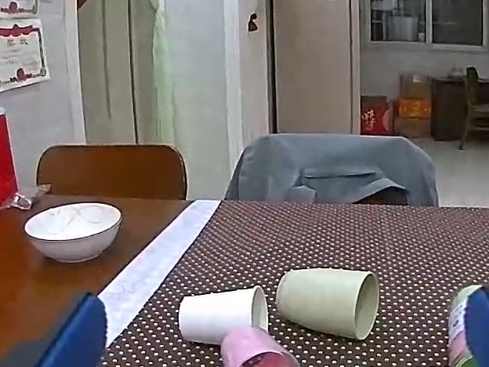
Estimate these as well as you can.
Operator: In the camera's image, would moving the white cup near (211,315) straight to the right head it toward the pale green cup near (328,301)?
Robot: yes
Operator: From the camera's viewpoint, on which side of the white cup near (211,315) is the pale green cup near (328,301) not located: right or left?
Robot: left
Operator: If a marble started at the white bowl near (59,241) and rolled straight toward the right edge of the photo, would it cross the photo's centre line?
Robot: yes
